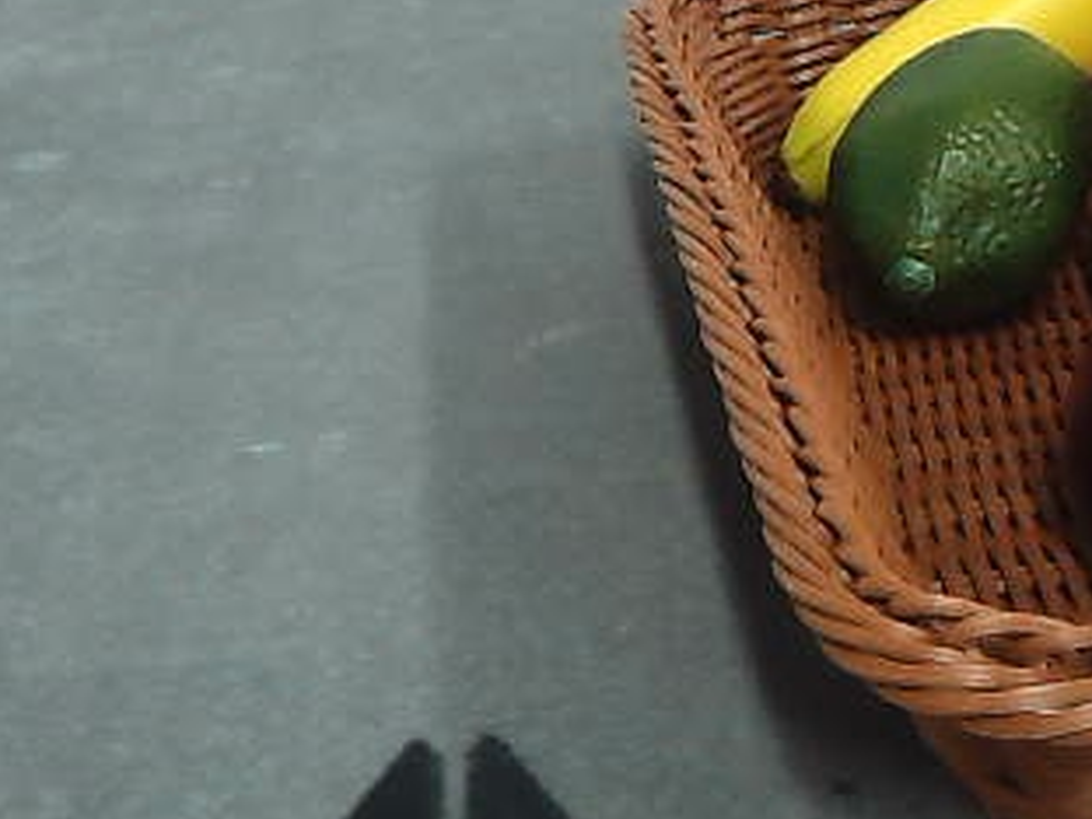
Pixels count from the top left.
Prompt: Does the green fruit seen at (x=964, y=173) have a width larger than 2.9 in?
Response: no

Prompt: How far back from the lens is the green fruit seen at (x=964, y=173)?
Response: 13.3 in

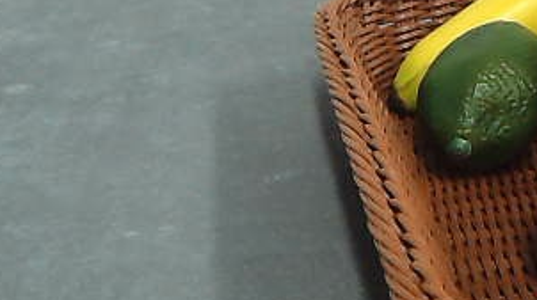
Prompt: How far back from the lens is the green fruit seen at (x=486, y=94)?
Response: 13.3 in

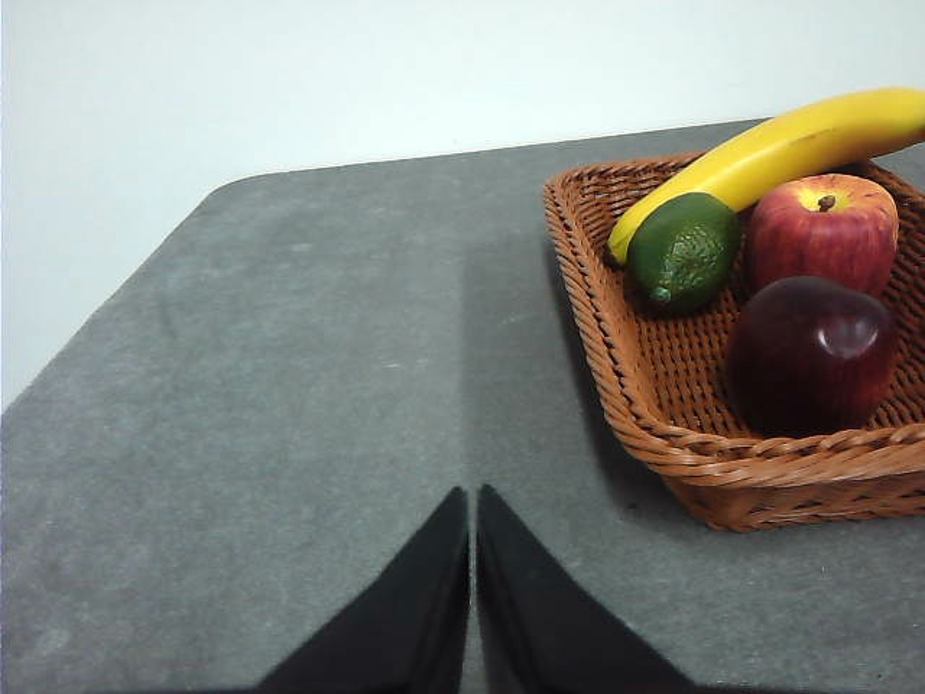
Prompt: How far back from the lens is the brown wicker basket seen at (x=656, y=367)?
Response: 13.0 in

